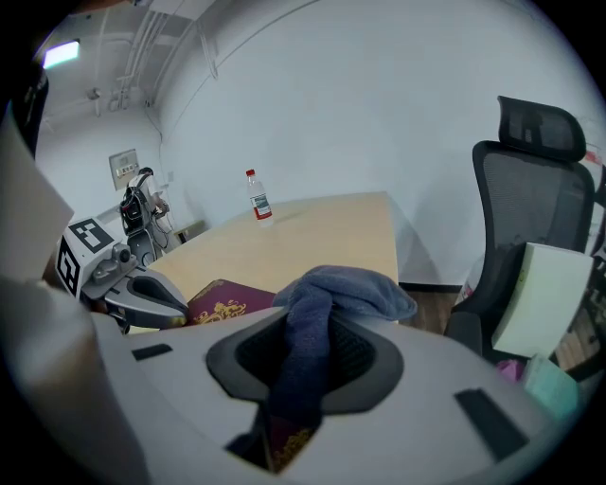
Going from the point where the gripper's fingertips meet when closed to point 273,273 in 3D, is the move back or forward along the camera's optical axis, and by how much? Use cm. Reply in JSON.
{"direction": "forward", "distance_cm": 17.6}

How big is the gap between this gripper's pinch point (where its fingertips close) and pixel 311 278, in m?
0.03

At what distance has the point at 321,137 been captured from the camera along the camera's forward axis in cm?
73.5

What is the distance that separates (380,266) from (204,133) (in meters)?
1.83

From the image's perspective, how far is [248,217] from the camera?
2.719 ft

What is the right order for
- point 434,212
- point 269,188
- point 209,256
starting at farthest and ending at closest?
point 269,188 > point 434,212 > point 209,256

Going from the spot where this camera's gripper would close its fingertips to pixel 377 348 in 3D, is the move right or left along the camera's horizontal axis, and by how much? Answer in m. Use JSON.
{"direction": "right", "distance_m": 0.038}

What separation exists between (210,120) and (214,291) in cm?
163.0

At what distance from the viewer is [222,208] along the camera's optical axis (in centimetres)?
142.8

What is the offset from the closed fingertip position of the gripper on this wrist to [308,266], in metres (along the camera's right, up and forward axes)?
(0.011, -0.002, 0.171)

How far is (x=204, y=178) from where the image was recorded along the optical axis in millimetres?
1352

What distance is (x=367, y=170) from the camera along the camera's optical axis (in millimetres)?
718

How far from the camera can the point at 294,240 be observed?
0.40m

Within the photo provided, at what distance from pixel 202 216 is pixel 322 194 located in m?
1.77

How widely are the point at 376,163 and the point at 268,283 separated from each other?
0.80 metres

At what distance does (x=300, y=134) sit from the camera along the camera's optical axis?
773 millimetres

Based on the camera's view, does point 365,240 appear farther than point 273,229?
No

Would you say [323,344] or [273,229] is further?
[273,229]

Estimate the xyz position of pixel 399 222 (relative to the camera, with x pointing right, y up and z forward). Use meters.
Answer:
(0.560, 0.100, 0.769)

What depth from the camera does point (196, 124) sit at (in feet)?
3.46

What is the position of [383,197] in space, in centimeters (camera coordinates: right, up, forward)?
(36.3, 19.5, 61.4)

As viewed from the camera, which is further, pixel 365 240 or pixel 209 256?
pixel 209 256

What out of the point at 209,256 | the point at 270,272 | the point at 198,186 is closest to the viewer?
the point at 270,272

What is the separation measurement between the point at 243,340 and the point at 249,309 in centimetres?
10.7

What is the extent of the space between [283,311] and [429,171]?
0.92m

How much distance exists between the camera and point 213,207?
1.51 m

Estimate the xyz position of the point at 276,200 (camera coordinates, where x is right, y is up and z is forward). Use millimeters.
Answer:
(-237, 300, 1078)
